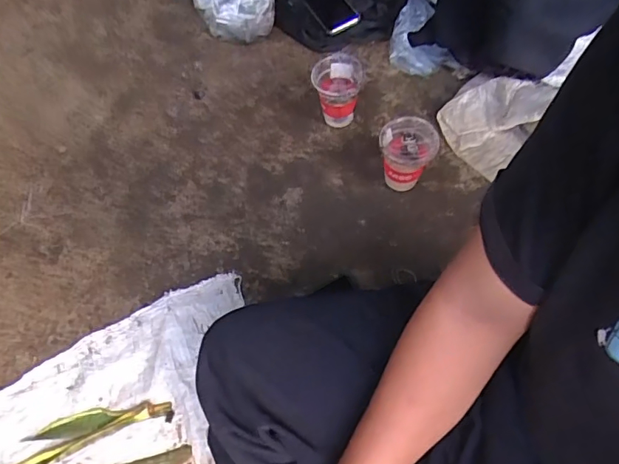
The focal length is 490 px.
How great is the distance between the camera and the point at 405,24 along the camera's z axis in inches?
40.13

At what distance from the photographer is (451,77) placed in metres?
1.03

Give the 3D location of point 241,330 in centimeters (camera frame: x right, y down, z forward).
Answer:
(-7.4, 10.7, 53.3)

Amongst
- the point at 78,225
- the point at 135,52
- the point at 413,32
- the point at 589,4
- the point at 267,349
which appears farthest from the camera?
the point at 135,52

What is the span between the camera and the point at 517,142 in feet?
2.98

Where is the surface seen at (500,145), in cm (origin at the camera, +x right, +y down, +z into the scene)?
(35.5, -16.0, 91.7)

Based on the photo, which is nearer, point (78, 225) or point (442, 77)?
point (78, 225)

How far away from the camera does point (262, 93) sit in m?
1.02

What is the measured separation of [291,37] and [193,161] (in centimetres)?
37.0

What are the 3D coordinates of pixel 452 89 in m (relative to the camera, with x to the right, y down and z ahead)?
(0.298, -0.298, 1.030)

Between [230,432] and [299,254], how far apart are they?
0.38 metres

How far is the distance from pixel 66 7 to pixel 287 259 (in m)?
0.82

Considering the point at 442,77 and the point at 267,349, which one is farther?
the point at 442,77

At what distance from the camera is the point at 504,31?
0.82 m

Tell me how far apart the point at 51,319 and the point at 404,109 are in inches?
29.91

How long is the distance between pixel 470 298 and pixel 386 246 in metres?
0.43

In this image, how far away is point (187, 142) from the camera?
0.95 m

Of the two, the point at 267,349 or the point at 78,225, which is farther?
the point at 78,225

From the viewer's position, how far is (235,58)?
1048mm

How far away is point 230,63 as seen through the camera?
104.3cm

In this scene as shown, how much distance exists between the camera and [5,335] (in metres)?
0.80

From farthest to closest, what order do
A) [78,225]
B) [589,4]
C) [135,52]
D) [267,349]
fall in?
[135,52], [78,225], [589,4], [267,349]

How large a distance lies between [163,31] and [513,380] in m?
1.00
